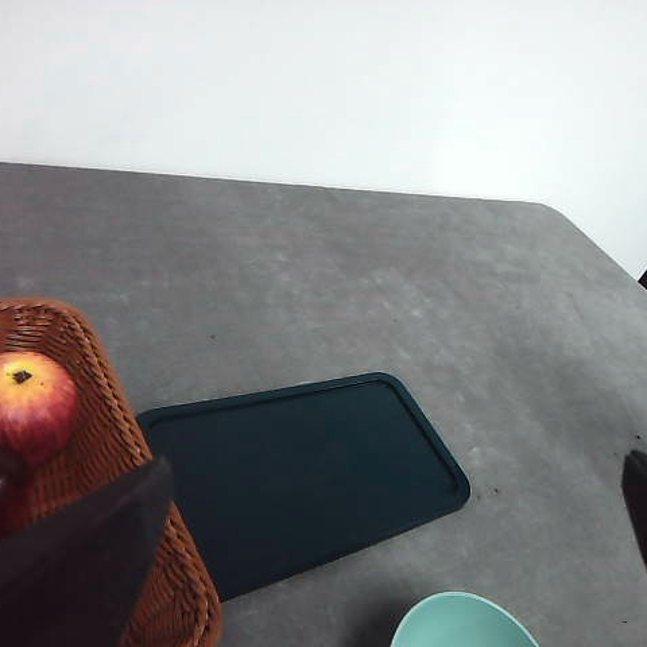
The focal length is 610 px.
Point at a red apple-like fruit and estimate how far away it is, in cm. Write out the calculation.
Position in the image: (19, 396)
Opposite edges: (2, 447), (36, 352)
Size in the image = √((36 - 2)² + (447 - 352)²) = 101 px
Real size ≈ 6.4 cm
Distance = focal length · real size / size in the image = 610 · 6.4 / 101 = 38.7 cm
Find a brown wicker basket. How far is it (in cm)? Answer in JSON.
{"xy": [178, 609], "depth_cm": 34.7}
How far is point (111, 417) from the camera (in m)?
0.41
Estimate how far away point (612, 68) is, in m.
1.02
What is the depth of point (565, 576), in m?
0.54
